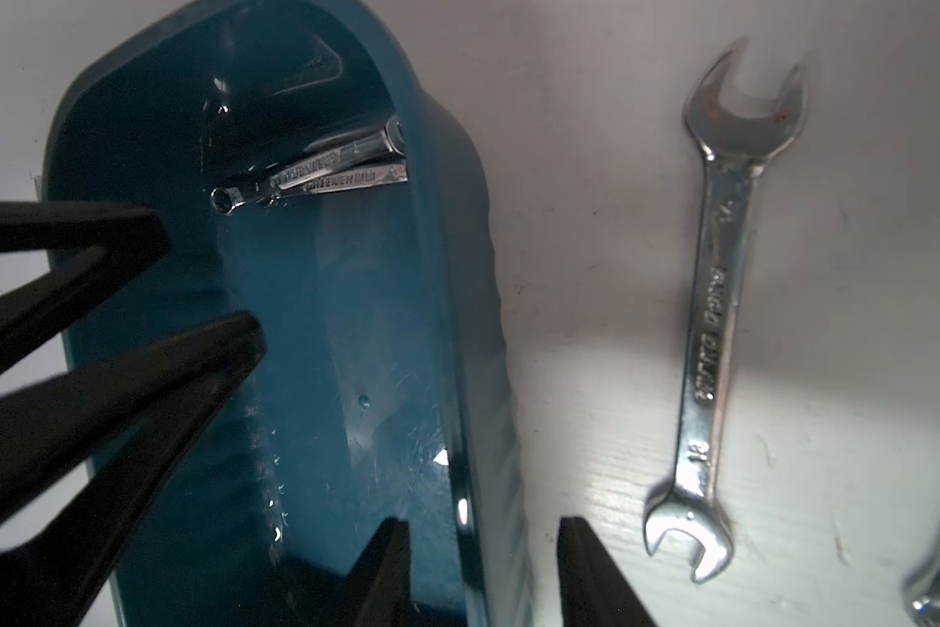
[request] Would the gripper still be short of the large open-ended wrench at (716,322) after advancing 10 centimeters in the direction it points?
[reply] No.
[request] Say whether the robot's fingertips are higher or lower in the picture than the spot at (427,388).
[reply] Lower.
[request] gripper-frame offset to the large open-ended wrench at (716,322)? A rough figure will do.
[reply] 0.07 meters to the right / 0.03 meters up / 0.05 meters forward.
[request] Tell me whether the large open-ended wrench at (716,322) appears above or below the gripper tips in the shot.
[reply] Above.
